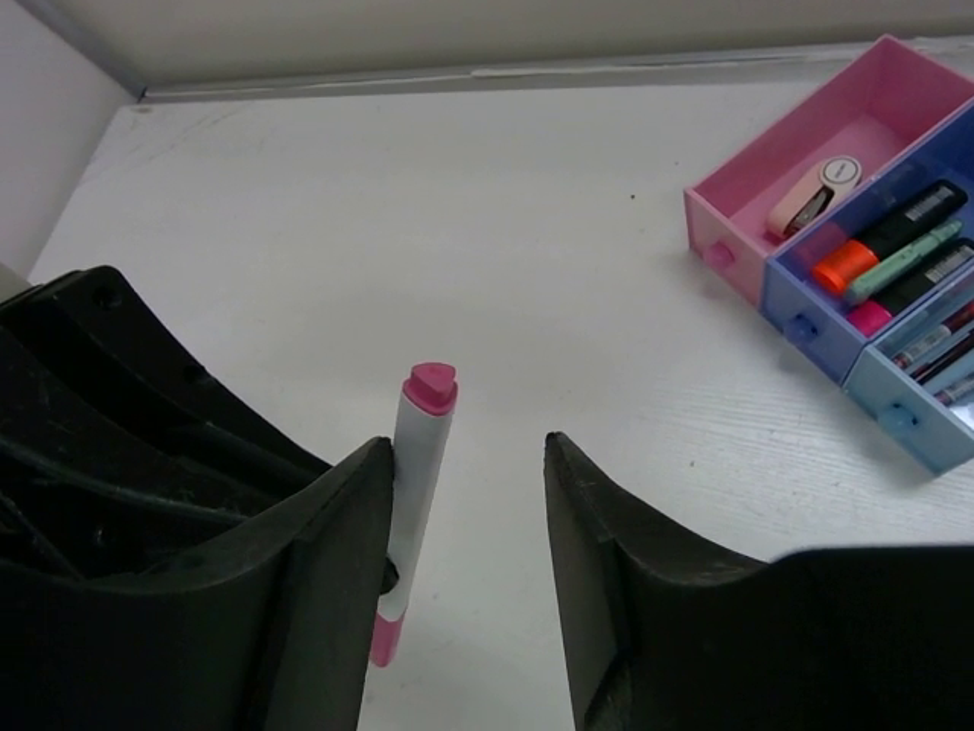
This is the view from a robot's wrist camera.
By how much, and which way, is the pink-capped pen off to the side of the gripper (m)? Return JSON. Count left as positive. -> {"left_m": 0.009}
how far till the fingertips are even with the pink bin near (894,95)
Use m. Return JSON. -> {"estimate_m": 0.325}
At what distance from the camera does the pink-capped pen appear (m)? Return JSON. -> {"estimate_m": 0.135}
Which way is the pink bin from the fingertips, left or right, and how far (m)? Return JSON. Positive means left. -> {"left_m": -0.285}
